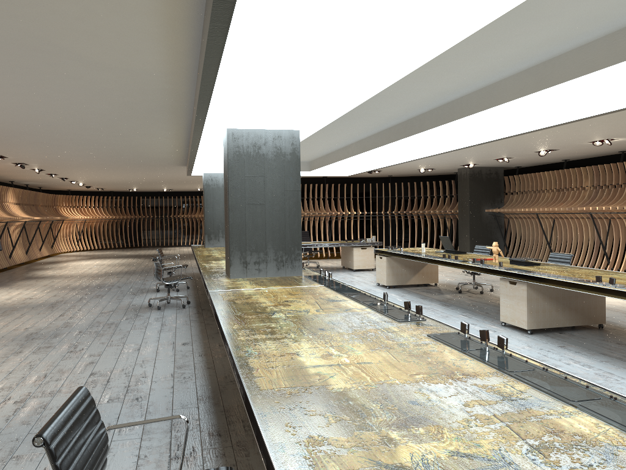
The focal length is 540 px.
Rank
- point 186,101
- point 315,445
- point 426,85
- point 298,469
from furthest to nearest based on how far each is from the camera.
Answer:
1. point 186,101
2. point 426,85
3. point 315,445
4. point 298,469

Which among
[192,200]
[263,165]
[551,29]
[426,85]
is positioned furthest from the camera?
[192,200]

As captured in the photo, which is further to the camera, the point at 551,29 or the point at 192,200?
the point at 192,200

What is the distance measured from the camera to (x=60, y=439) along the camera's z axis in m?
1.67

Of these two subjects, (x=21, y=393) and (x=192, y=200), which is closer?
(x=21, y=393)

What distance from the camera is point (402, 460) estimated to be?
5.41ft

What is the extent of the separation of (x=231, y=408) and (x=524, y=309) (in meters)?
4.02

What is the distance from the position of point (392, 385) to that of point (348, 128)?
609 cm

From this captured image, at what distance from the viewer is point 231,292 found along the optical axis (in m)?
5.35

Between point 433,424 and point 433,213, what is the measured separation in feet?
52.4

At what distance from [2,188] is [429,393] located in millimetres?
17213

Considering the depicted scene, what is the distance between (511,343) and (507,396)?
424cm

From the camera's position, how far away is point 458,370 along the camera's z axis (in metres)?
2.58

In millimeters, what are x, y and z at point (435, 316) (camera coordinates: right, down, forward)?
(1762, 1307, 7791)

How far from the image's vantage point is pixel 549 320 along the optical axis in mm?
6629

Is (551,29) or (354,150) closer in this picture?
(551,29)

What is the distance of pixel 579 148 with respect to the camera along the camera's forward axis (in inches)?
443

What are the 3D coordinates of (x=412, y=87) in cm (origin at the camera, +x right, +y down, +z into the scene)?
(101, -140, 550)

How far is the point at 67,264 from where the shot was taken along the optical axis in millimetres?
17855

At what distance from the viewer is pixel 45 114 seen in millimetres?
6638

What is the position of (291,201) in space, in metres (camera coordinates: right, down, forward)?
(-0.26, -0.29, 6.64)

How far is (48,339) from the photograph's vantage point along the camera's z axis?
6699 millimetres

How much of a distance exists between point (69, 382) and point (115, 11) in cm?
333
